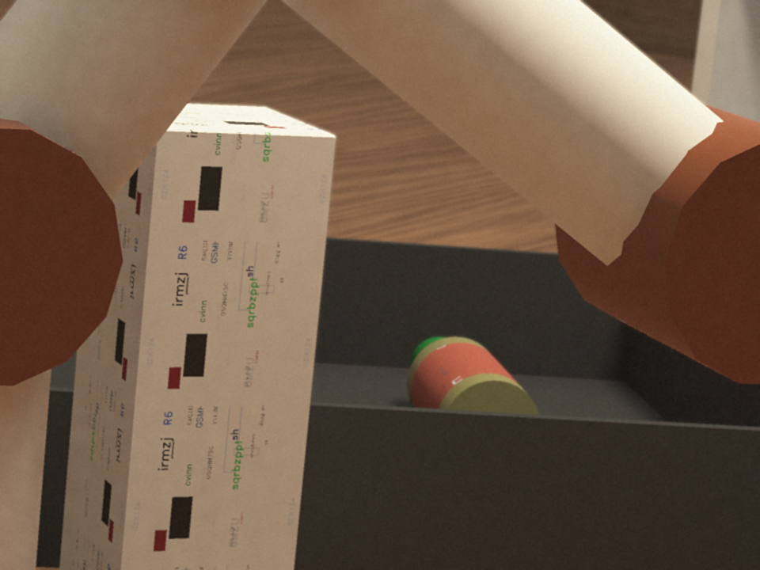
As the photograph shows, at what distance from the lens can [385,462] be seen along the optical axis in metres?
1.094

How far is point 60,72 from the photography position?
32.08 inches

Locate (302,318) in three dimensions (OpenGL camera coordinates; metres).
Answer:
(-0.029, -0.013, -0.978)

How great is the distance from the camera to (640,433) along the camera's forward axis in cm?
111.1

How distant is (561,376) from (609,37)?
0.671m

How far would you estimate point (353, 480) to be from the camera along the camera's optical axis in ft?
3.588

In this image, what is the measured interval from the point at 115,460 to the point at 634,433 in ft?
0.810

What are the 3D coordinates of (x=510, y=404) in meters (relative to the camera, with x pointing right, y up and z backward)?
(0.063, -0.058, -1.273)

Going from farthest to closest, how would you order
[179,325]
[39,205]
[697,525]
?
[697,525] → [179,325] → [39,205]

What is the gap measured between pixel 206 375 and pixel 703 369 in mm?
473

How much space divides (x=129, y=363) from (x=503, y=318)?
22.25 inches

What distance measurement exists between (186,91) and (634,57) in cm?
14.9

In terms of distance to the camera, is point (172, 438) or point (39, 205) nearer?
point (39, 205)

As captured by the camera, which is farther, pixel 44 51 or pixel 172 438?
pixel 172 438

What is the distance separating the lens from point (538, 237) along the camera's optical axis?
2.012m

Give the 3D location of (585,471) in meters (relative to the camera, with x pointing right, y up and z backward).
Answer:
(0.087, -0.079, -1.110)

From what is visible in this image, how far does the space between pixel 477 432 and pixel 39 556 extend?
0.189m

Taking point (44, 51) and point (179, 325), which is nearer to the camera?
point (44, 51)

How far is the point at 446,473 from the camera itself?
110.0cm

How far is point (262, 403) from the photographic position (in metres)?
0.979

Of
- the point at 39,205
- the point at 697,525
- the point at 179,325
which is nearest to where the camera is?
the point at 39,205

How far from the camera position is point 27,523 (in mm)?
850

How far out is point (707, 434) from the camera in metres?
1.116
